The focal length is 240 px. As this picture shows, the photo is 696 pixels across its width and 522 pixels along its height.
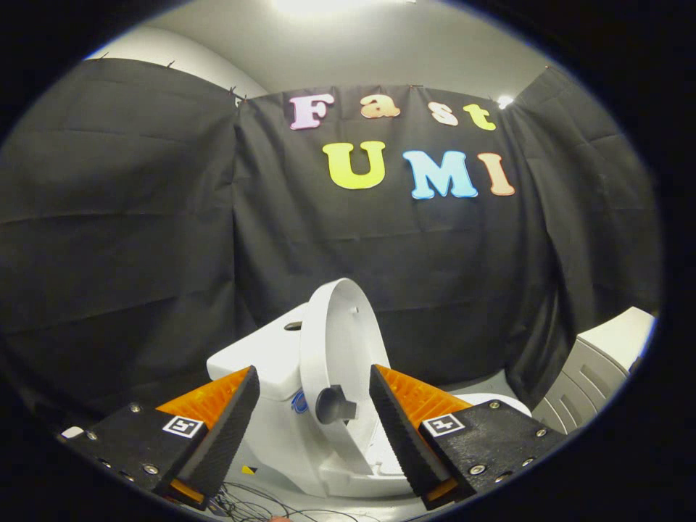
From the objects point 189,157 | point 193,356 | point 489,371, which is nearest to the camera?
point 193,356

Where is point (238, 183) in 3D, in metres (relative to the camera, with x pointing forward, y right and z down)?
(1.071, -0.548, -0.465)

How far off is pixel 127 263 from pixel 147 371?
45.4 cm

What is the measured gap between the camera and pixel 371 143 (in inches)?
44.03

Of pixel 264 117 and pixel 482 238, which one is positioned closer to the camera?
pixel 482 238

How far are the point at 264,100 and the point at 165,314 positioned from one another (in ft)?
5.23

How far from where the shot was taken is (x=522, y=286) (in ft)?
3.21

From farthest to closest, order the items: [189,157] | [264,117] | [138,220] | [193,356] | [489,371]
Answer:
[264,117], [489,371], [189,157], [193,356], [138,220]

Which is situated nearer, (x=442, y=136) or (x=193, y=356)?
(x=193, y=356)

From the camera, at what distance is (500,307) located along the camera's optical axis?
985mm

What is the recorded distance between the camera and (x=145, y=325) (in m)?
0.57

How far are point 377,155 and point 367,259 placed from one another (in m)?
0.62

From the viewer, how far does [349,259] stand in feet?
3.48

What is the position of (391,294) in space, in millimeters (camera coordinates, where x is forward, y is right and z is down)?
(1030, 196, 169)

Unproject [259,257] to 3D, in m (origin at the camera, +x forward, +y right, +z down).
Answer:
(1.035, -0.405, -0.023)

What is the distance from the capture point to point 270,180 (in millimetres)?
1080

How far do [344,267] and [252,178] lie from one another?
2.275ft

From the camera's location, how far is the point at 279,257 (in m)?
1.07

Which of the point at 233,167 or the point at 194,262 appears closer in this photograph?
the point at 194,262

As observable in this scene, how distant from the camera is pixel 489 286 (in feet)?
3.25

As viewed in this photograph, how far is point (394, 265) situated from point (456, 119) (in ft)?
3.73

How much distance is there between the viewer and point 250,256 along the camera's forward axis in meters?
1.03

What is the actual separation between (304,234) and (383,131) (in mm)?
799
